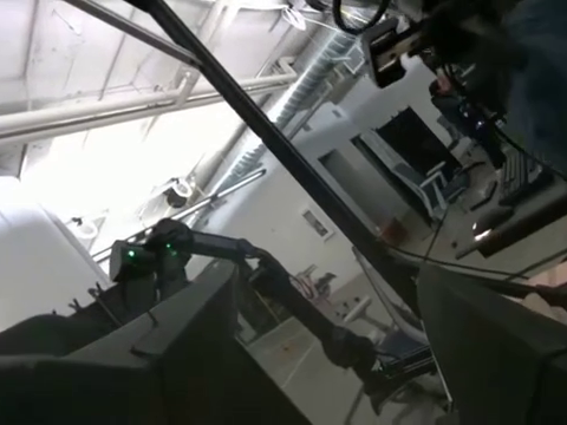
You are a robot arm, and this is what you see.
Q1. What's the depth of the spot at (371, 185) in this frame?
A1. 4.92 meters.

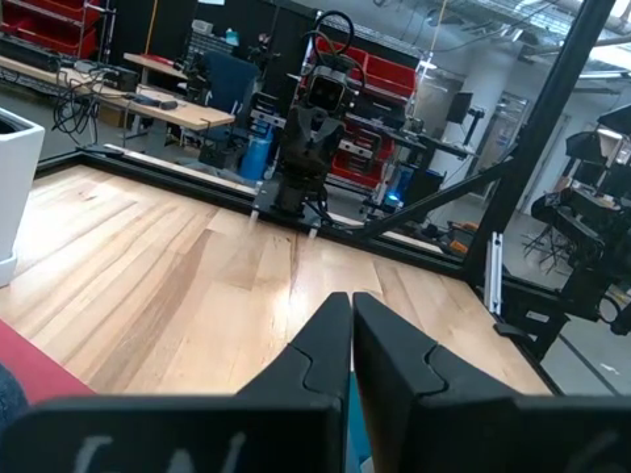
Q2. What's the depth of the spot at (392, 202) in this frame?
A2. 4.64 meters.

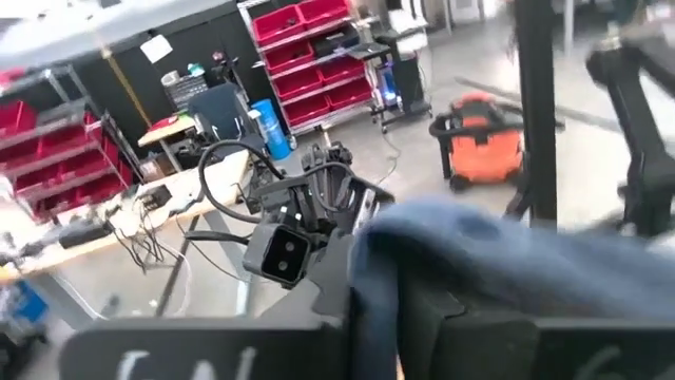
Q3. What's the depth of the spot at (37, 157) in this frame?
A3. 3.96 meters.

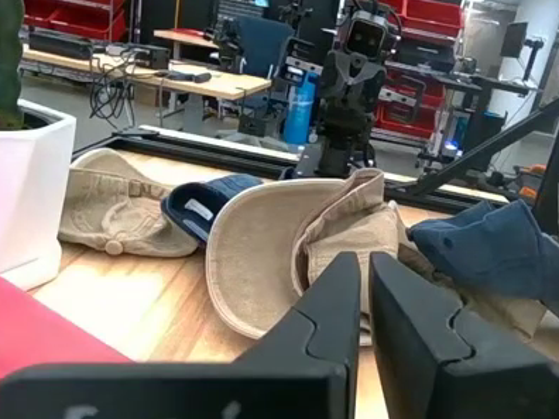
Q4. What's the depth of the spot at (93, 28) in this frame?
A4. 4.87 meters.

